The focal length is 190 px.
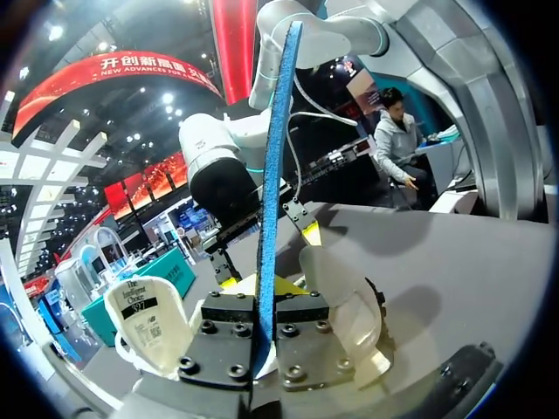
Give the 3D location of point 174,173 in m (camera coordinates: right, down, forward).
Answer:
(-3.208, -1.158, 5.317)

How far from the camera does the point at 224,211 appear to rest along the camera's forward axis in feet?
0.750

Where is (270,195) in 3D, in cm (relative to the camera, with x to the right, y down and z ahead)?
(-0.1, -0.6, 8.2)

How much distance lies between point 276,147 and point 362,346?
0.442 ft

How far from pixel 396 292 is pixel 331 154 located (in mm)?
2621

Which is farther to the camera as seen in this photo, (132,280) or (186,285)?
(186,285)

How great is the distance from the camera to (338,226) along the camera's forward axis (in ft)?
1.504

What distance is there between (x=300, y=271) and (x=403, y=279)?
0.209 m

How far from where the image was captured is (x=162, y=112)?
4.078 m

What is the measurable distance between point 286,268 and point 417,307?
0.966ft

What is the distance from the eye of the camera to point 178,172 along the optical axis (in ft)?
17.557

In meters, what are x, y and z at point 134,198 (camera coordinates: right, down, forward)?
(-4.622, -0.347, 4.920)

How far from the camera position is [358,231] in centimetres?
36.9

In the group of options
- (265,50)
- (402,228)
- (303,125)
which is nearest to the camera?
(402,228)

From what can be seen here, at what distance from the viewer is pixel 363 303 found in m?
0.100

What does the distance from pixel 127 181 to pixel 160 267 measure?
256.08 inches

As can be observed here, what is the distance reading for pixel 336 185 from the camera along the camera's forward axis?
2.459 meters

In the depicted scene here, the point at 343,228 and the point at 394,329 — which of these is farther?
the point at 343,228

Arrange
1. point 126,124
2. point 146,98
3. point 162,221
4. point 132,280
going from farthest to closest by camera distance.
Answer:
point 162,221, point 126,124, point 146,98, point 132,280

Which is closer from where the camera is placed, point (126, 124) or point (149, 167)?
point (126, 124)

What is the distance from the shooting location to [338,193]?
2.469m

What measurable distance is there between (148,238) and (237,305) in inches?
245.18

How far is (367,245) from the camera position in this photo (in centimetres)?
29.9
